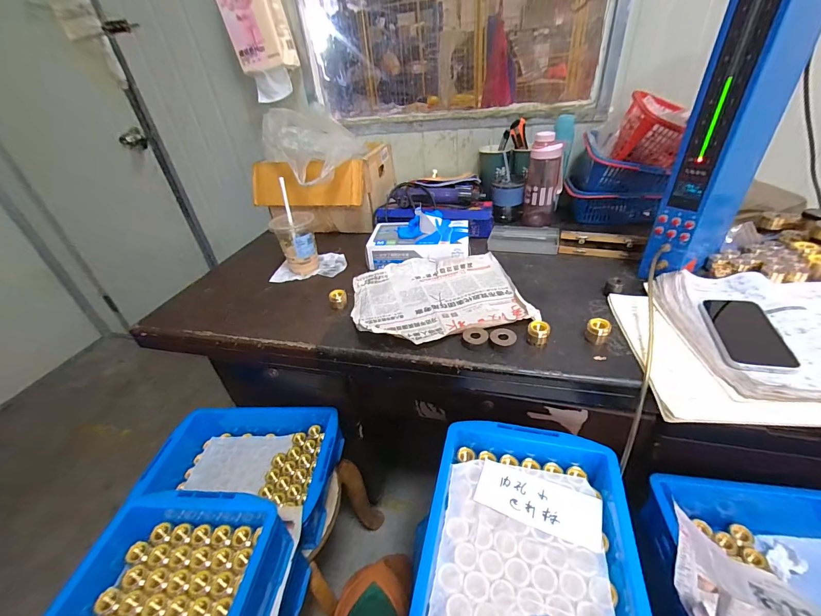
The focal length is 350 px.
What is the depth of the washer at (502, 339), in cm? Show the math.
Opposite edges: (488, 338), (517, 338)
Real span ≈ 4.5 cm
Apparent span = 517 - 488 = 29 px
Depth = focal length * real span / apparent span = 350 * 4.5 / 29 = 54.3 cm
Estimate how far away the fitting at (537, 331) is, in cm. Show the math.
Opposite edges: (539, 320), (539, 346)
Real span ≈ 4.0 cm
Apparent span = 346 - 320 = 26 px
Depth = focal length * real span / apparent span = 350 * 4.0 / 26 = 53.8 cm
